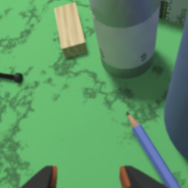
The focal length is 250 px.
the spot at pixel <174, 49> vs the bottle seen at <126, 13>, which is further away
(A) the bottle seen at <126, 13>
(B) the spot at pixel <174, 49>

(B) the spot at pixel <174, 49>

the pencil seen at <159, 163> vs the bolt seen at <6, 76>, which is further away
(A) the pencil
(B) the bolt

(B) the bolt

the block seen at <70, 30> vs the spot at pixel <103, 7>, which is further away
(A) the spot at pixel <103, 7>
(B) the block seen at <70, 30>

(B) the block seen at <70, 30>

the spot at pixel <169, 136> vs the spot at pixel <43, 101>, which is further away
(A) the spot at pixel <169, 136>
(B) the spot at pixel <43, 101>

(B) the spot at pixel <43, 101>

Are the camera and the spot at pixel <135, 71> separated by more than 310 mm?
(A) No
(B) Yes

(A) No

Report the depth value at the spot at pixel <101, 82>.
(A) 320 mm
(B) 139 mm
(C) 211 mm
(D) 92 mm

(C) 211 mm

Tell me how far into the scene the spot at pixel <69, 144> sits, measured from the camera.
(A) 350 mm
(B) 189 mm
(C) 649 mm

(B) 189 mm

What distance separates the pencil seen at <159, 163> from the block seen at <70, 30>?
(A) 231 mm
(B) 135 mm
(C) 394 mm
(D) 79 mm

(B) 135 mm

